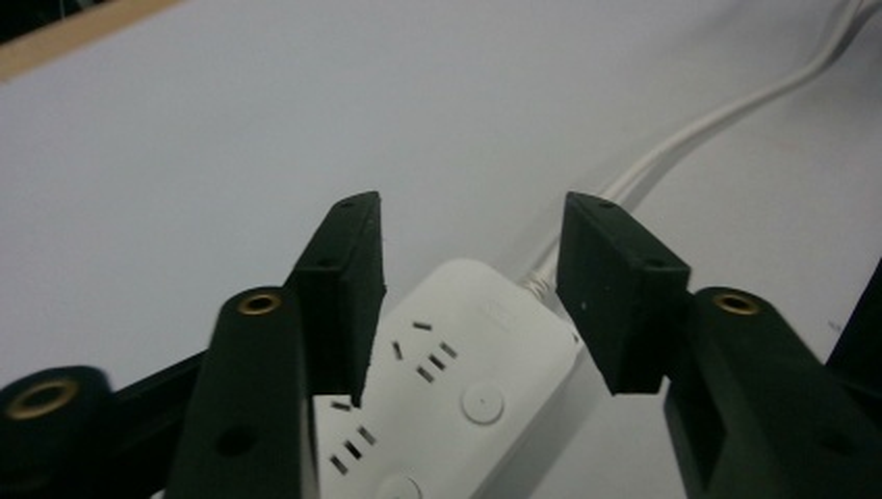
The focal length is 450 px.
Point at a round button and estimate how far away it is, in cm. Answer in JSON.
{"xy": [481, 398], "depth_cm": 16.0}
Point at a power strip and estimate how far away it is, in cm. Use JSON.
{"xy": [473, 360], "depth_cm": 16.8}
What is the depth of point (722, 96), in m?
0.293
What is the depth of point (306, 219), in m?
0.250
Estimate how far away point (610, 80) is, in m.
0.308
